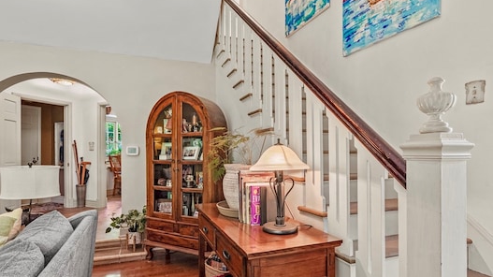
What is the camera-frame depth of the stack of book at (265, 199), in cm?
177.0
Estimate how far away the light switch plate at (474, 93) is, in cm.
146.3
